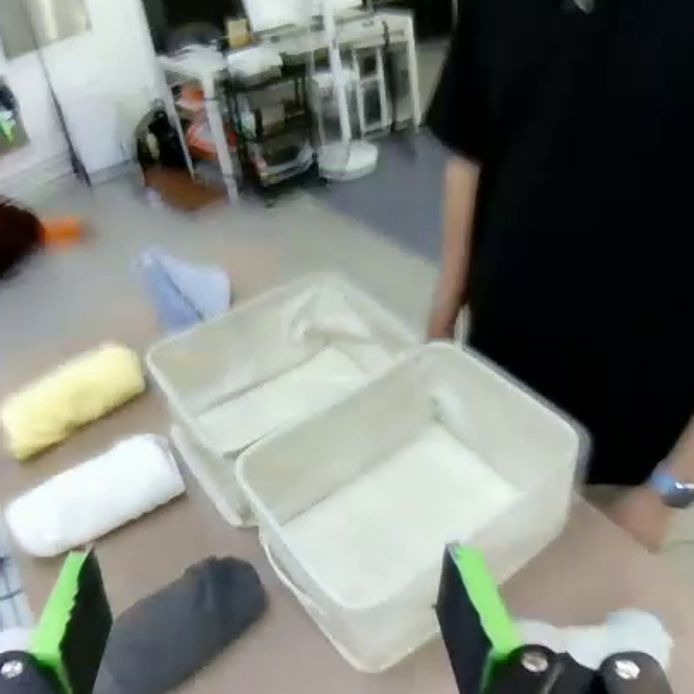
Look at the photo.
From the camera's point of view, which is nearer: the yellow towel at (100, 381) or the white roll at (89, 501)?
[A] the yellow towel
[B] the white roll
B
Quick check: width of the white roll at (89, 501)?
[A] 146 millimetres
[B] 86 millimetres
B
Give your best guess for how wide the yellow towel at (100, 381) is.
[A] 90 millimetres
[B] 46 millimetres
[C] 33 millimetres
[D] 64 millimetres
A
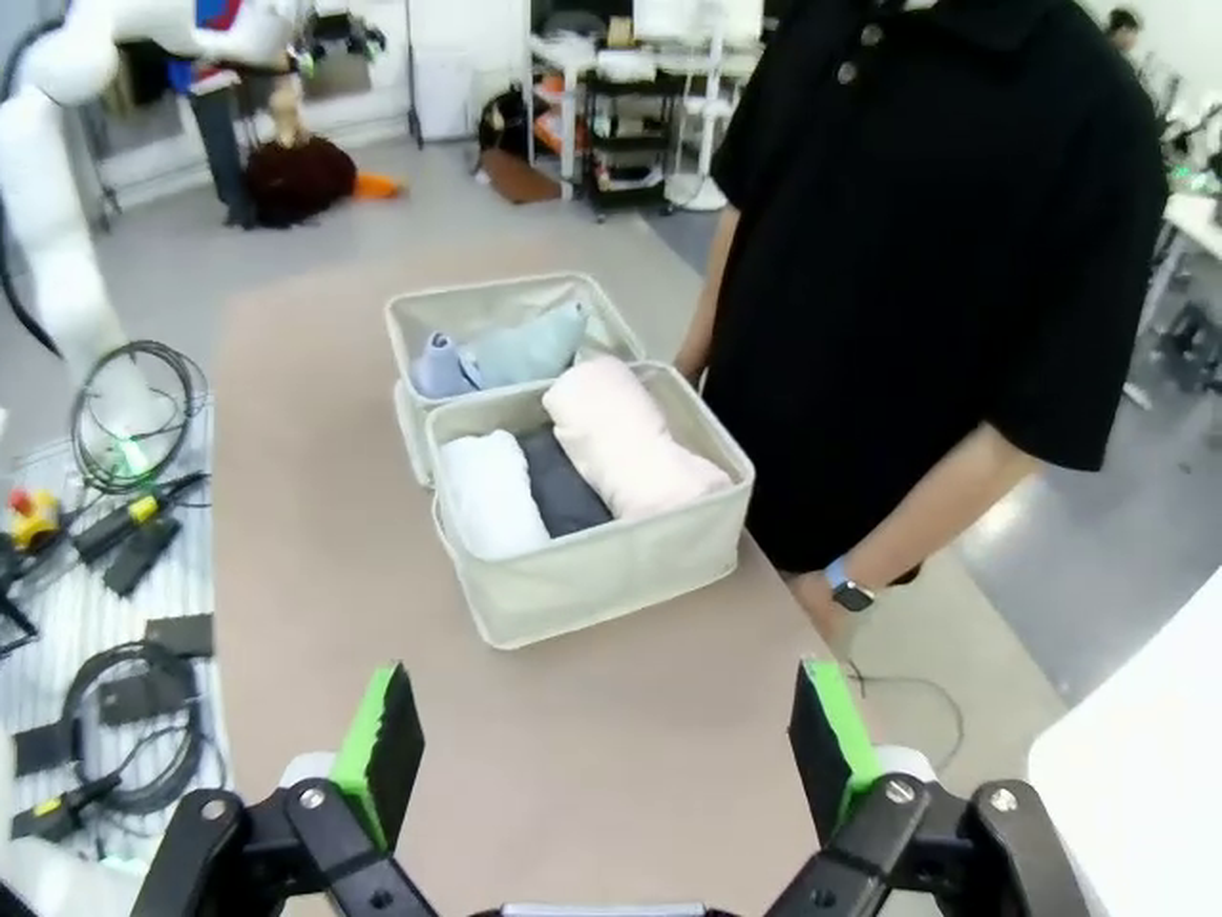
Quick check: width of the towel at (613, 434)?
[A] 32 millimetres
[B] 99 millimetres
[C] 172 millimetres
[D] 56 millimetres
B
